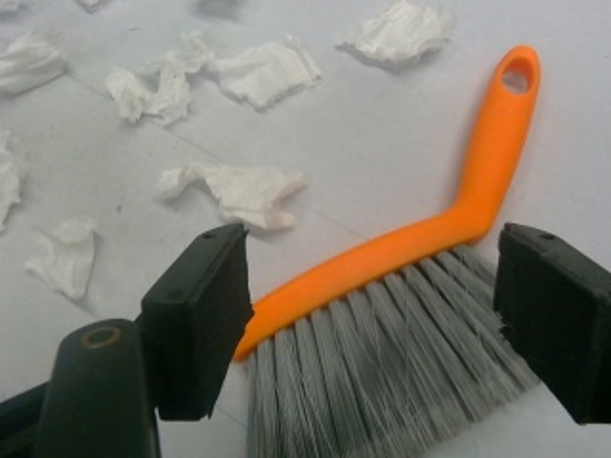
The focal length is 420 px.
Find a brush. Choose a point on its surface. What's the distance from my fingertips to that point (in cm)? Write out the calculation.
Where the fingertips would meet: pixel (368, 252), depth ≈ 11.2 cm
Brush: pixel (384, 365), depth ≈ 15.3 cm
Forward = object depth − fingertip depth = 15.3 − 11.2 = 4.1 cm
Right of the fingertips ≈ 0.9 cm
Down from the fingertips ≈ 4.4 cm
Distance = √(forward² + right² + down²) = √(4.1² + 0.9² + 4.4²) = 6.1 cm
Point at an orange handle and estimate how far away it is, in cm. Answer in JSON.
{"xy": [461, 224], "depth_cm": 17.2}
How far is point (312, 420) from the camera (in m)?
0.146
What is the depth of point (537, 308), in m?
0.083
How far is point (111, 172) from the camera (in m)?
0.208
